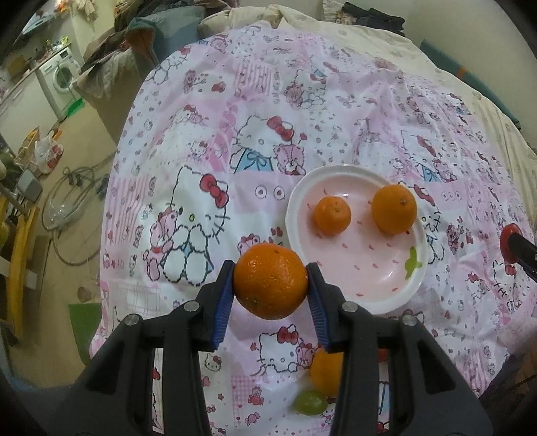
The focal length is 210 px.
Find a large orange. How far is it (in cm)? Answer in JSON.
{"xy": [269, 274], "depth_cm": 9.8}
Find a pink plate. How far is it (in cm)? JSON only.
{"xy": [377, 270], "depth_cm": 22.6}
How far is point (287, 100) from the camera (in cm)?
37.4
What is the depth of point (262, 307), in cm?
9.8
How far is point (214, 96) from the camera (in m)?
0.330
